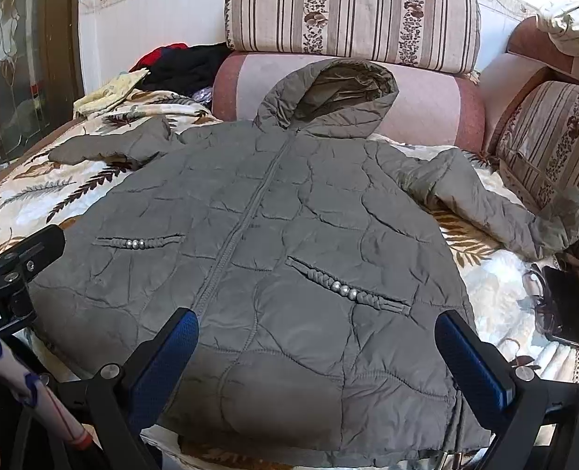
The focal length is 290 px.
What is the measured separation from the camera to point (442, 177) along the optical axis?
1.285 feet

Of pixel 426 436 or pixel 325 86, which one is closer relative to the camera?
pixel 426 436

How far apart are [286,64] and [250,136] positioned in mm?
300

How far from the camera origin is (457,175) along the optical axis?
402 mm

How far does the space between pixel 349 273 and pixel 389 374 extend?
0.393 ft

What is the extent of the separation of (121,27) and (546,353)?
1.684 m

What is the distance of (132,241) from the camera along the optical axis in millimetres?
322

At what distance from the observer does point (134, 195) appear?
40.2cm

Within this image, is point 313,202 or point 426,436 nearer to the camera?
point 426,436

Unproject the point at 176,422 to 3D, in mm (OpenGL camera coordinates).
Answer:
(-97, -153, -185)

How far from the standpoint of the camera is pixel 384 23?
59.5 centimetres

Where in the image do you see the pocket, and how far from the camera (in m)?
(345,289), 0.286 m

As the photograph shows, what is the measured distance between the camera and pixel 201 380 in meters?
0.209

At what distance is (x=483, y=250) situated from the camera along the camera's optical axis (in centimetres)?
37.5

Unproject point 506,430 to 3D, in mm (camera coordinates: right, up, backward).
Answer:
(48, -46, -40)

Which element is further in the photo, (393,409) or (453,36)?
(453,36)

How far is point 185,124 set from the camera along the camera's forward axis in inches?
28.17

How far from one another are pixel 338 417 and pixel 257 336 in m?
0.101
